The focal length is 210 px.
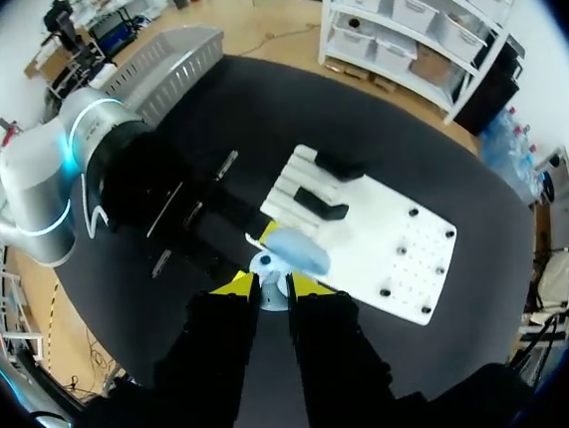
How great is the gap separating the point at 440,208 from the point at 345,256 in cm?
18.8

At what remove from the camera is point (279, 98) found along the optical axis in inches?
13.29

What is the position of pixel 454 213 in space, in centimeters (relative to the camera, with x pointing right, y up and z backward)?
(28.7, -0.5, -27.0)

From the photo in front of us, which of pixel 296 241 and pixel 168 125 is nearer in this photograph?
pixel 296 241

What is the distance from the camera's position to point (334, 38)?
43.78 inches

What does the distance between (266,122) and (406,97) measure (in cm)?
157.4

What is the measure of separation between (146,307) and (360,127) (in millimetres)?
447

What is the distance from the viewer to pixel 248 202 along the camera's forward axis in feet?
0.941

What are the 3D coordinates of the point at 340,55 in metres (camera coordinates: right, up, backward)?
(0.429, 1.178, -1.213)

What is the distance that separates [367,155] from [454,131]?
1627 millimetres

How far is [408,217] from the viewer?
26.7 centimetres

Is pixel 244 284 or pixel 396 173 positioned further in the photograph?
pixel 396 173

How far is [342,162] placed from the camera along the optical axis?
266 millimetres

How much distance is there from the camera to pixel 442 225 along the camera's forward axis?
0.855 ft

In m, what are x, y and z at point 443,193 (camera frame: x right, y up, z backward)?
(0.269, 0.030, -0.281)

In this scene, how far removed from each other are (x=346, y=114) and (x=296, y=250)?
0.291 m

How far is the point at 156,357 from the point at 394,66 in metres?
1.810

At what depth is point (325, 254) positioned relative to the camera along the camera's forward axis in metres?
0.136

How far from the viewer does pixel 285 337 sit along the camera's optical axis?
238 mm

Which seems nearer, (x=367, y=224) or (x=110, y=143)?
(x=110, y=143)

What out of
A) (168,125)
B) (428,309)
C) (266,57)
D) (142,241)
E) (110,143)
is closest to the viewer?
(110,143)

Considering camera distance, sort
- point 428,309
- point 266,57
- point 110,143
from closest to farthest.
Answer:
point 110,143
point 428,309
point 266,57

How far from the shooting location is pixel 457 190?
0.921 ft
